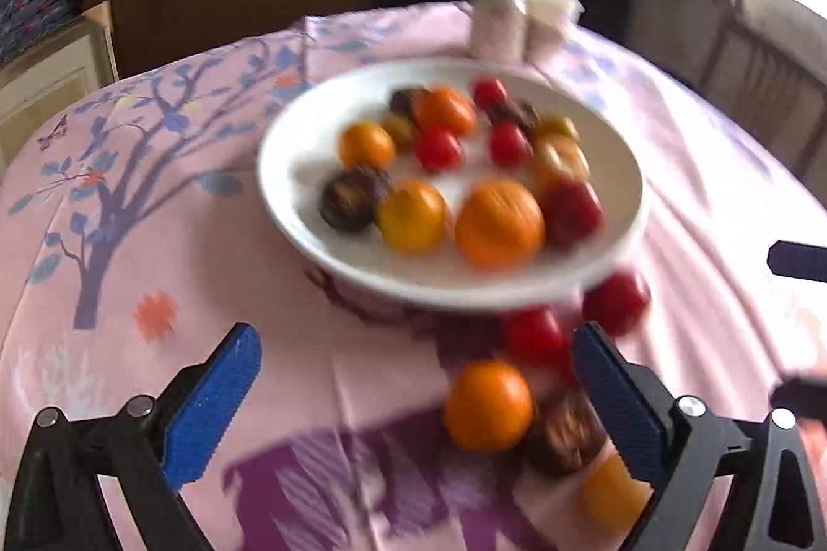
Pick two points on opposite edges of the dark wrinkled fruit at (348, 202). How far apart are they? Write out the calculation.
Real size ≈ 4.2 cm
Opposite edges: (335, 229), (367, 166)
Apparent size = √((367 - 335)² + (229 - 166)²) = 71 px
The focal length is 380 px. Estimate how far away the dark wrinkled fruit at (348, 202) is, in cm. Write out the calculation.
Depth = focal length · real size / apparent size = 380 · 4.2 / 71 = 22.5 cm
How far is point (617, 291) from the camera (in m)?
0.163
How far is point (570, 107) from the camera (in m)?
0.290
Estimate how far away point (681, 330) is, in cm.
17.7
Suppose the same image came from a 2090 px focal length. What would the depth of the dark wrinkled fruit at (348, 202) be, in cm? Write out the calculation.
Depth = focal length · real size / apparent size = 2090 · 4.2 / 71 = 123.6 cm
